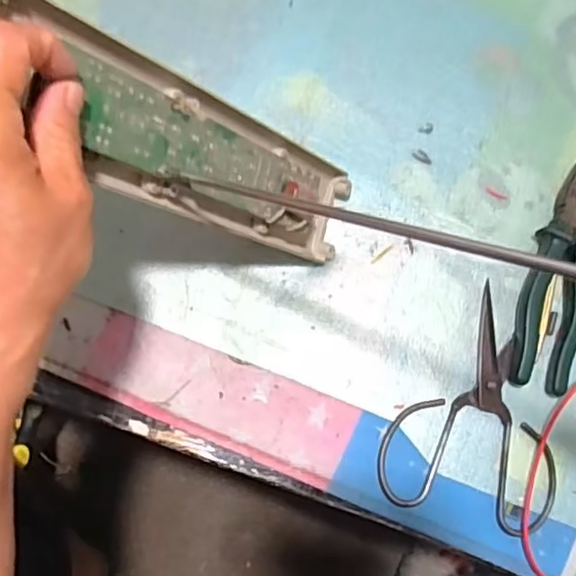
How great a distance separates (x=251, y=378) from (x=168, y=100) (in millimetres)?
210

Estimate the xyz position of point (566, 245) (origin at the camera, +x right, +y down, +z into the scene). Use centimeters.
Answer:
(22.5, -3.4, 48.9)

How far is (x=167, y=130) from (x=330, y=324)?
196mm

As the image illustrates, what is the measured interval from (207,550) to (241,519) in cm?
5.3

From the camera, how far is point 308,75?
541mm

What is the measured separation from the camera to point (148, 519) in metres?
0.746

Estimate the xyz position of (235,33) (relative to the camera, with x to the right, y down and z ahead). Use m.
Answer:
(-0.039, -0.203, 0.548)

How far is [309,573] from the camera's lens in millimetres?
737

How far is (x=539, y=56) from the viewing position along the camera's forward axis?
547 mm

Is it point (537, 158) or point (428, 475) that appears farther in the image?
point (537, 158)

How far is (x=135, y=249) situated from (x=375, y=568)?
1.595 ft

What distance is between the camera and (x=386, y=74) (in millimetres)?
542

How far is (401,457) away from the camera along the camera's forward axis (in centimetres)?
47.0

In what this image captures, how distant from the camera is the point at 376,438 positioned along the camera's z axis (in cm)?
47.4

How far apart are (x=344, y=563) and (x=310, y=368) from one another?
1.242ft

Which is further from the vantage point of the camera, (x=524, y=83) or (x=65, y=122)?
(x=524, y=83)

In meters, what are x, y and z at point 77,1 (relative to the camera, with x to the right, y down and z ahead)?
(-0.162, -0.223, 0.555)

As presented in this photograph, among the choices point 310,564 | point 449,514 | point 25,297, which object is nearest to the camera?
point 25,297

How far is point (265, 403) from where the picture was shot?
18.98 inches

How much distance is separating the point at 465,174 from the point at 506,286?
0.100 m

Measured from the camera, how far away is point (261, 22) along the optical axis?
550 millimetres

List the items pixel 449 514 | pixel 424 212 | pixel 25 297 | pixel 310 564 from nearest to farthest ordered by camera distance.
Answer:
pixel 25 297
pixel 449 514
pixel 424 212
pixel 310 564
